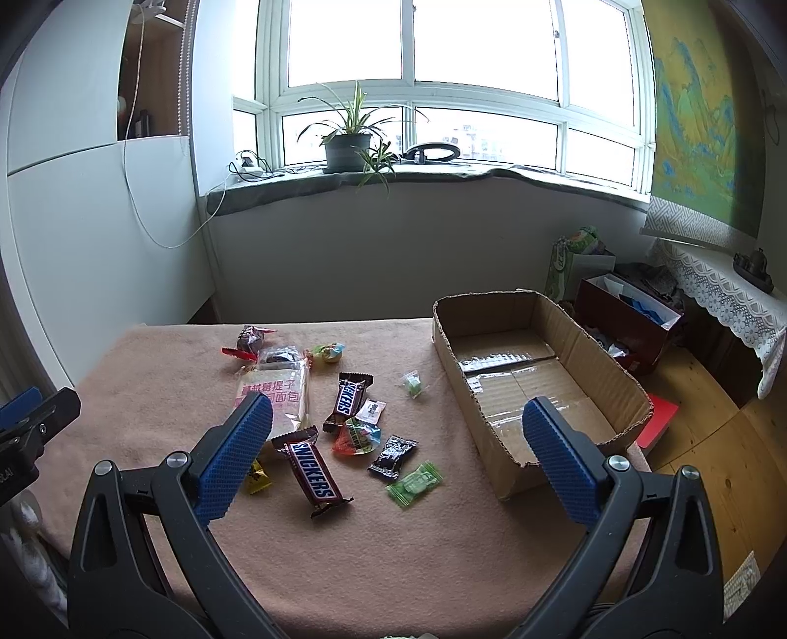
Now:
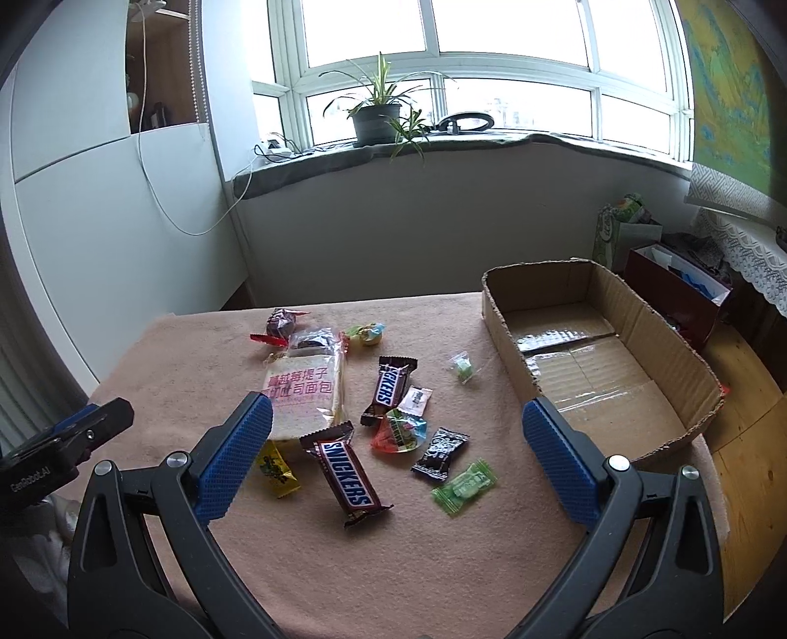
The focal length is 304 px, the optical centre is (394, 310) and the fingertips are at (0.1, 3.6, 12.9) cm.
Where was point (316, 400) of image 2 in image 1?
[285, 408]
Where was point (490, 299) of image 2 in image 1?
[438, 325]
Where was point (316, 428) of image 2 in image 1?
[285, 431]
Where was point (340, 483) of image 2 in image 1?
[307, 478]
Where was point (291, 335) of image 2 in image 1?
[260, 351]
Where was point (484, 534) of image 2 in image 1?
[433, 524]
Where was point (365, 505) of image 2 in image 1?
[329, 497]
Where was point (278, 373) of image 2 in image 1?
[250, 384]
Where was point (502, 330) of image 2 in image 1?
[448, 353]
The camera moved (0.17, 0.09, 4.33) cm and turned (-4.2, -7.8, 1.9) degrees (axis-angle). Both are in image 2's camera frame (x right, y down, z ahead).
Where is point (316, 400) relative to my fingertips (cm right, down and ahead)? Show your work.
In image 1: (285, 408)
Lens distortion: too large to triangulate
Estimated depth ≈ 24.2 cm
Right of the camera ≈ -6.6 cm
Down from the camera ≈ 7.5 cm
From the fingertips = (right, down, depth) - fingertips = (-6.6, 7.5, 24.2) - (0.1, 3.6, 12.9) = (-6.7, 3.9, 11.3) cm
Would closing now pinch that exact spot? no
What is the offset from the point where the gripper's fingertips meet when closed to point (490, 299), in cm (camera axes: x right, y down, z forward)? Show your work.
In image 1: (438, 325)
Lens distortion: small
Without the rotation = (438, 325) rotated by (4.2, 7.8, -1.9) degrees = (481, 301)
Disparity in x = 481 - 490 = -9 px, too small to triangulate
Estimated depth ≈ 28.8 cm
Right of the camera ≈ 9.3 cm
Down from the camera ≈ -1.1 cm
From the fingertips = (right, down, depth) - fingertips = (9.3, -1.1, 28.8) - (0.1, 3.6, 12.9) = (9.2, -4.7, 15.9) cm
Would closing now pinch that exact spot? no
